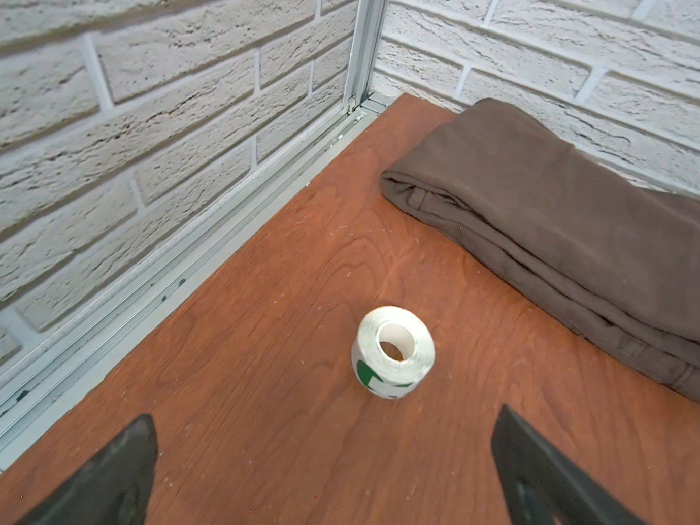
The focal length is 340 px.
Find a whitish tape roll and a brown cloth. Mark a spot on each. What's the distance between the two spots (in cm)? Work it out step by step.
Whitish tape roll: at (391, 378), depth ≈ 22.3 cm
Brown cloth: at (641, 265), depth ≈ 31.2 cm
Offset in the image plane ≈ 25.4 cm
Depth offset = 31.2 - 22.3 = 8.9 cm
Total distance = √(offset in the image plane² + depth offset²) = √(25.4² + 8.9²) = 26.9 cm
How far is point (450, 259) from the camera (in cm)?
33.6
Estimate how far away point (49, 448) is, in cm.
19.9
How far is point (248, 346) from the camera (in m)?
0.253
